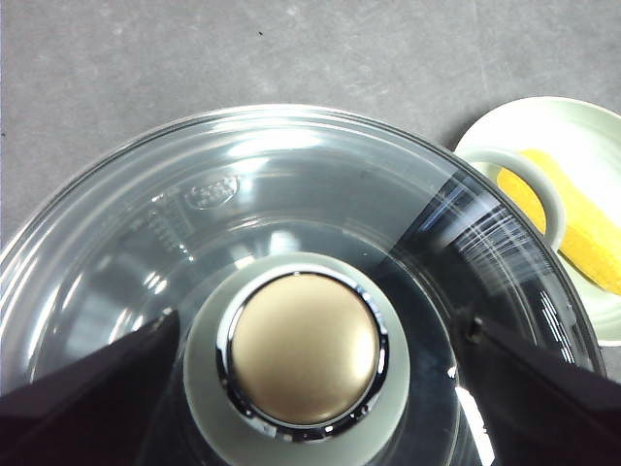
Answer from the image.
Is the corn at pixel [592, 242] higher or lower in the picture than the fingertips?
Higher
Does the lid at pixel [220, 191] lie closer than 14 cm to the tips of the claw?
Yes
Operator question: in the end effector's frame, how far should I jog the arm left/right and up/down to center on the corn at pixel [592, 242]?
20.6 cm right, 5.1 cm down
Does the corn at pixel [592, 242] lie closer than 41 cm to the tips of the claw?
Yes
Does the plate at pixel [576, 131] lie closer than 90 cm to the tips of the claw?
Yes
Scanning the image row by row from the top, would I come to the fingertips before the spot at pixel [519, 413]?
Yes
